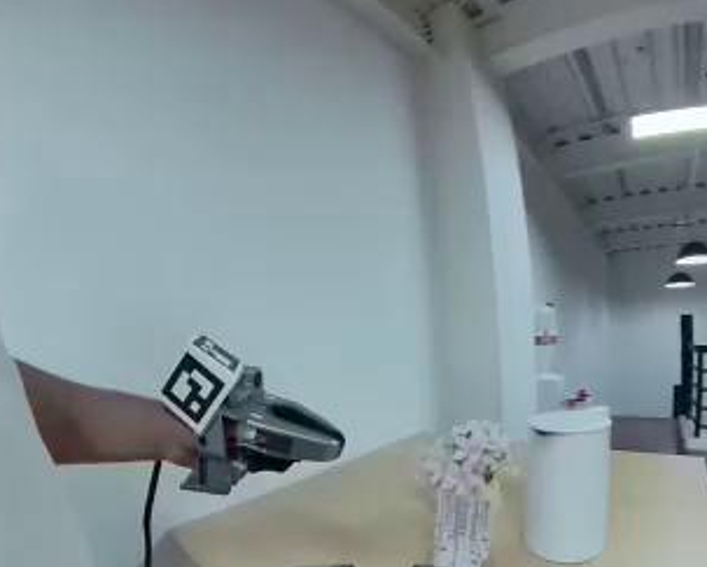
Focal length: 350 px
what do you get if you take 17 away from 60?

taking 17 away from 60 leaves 43.

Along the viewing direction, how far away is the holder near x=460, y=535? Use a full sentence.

The distance between the camera and the holder near x=460, y=535 comes out to 1.3 feet.

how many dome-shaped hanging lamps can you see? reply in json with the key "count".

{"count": 2}

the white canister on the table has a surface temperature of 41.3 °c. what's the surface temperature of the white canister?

41.3 °c

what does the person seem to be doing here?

someone is holding a gripper device out over a table with a few items on it.

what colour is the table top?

light tan

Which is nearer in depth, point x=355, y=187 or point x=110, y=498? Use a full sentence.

Between point x=355, y=187 and point x=110, y=498, the lens is nearest to point x=110, y=498.

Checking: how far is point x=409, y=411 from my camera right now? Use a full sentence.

Judging by eye, point x=409, y=411 is 4.4 feet from the camera.

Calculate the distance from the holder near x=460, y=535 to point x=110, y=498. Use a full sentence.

The actual distance between the holder near x=460, y=535 and point x=110, y=498 is close to 2.4 feet.

